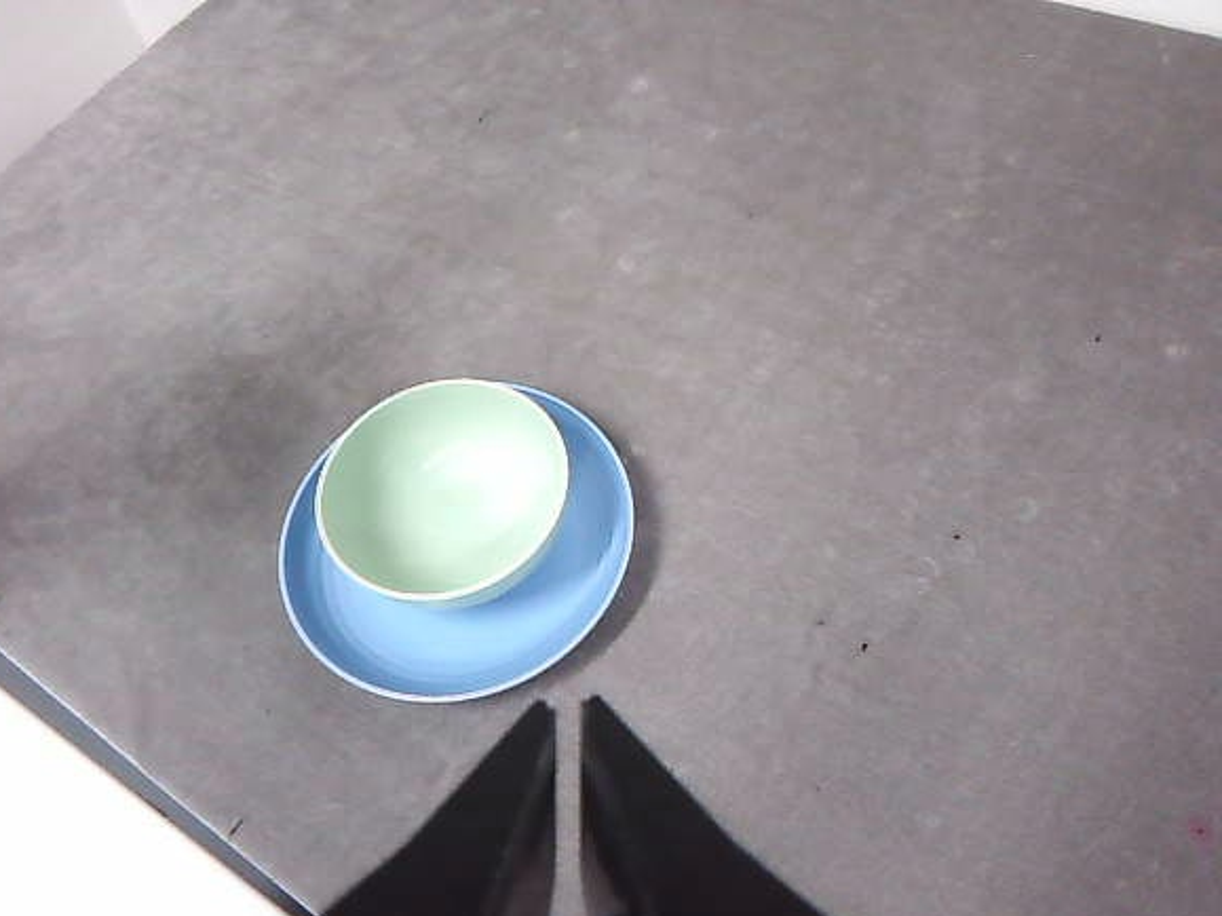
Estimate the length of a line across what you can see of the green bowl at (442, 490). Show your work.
Physical size ≈ 13.3 cm
Edges: (317, 491), (566, 491)
Size in the image = 566 − 317 = 249 px
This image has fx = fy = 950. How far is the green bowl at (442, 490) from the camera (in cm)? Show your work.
Distance from the camera = focal length × physical size / size in the image = 950 × 13.3 / 249 = 50.7 cm
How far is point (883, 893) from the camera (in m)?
0.424
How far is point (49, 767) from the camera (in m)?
0.513
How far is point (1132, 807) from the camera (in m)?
0.426
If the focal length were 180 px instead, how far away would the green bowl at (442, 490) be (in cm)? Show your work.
Distance from the camera = focal length × physical size / size in the image = 180 × 13.3 / 249 = 9.6 cm
